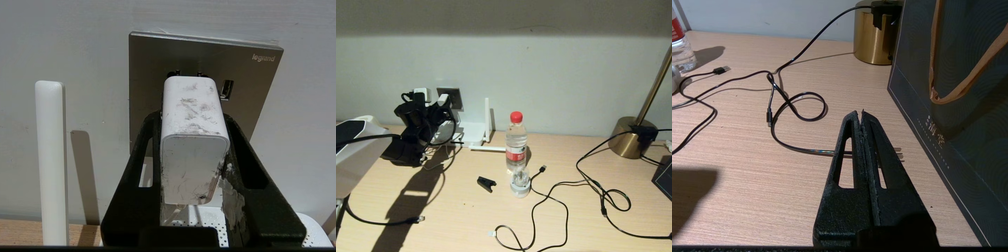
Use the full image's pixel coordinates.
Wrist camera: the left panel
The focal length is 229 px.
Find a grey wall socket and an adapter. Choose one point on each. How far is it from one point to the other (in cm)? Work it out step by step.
Grey wall socket: at (249, 91), depth ≈ 14.4 cm
Adapter: at (193, 140), depth ≈ 10.2 cm
Offset in the image plane ≈ 4.9 cm
Depth offset = 14.4 - 10.2 = 4.2 cm
Total distance = √(offset in the image plane² + depth offset²) = √(4.9² + 4.2²) = 6.5 cm
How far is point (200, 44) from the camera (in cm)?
12.8
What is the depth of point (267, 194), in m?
0.082
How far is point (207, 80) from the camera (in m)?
0.126
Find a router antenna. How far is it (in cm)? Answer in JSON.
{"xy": [49, 157], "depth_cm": 12.1}
